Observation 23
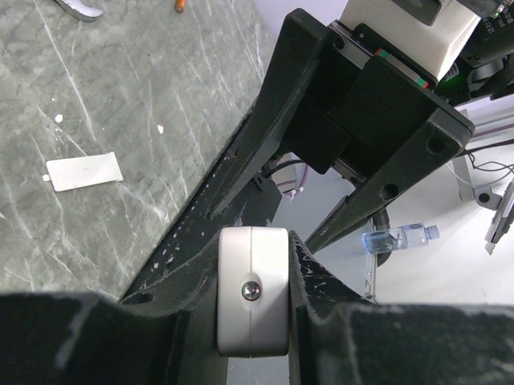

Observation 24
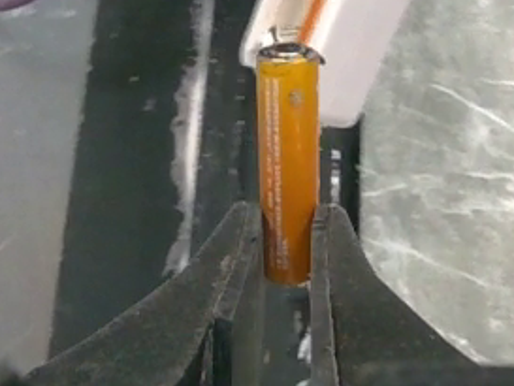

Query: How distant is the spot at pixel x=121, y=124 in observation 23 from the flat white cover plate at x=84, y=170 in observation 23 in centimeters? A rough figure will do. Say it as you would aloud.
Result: Seven centimetres
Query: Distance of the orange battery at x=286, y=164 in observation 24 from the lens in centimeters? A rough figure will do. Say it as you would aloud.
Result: Fourteen centimetres
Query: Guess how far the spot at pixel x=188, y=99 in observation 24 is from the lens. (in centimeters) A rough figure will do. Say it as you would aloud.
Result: Thirty-six centimetres
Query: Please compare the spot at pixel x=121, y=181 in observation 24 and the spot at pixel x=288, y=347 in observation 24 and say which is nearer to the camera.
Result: The spot at pixel x=288, y=347 in observation 24
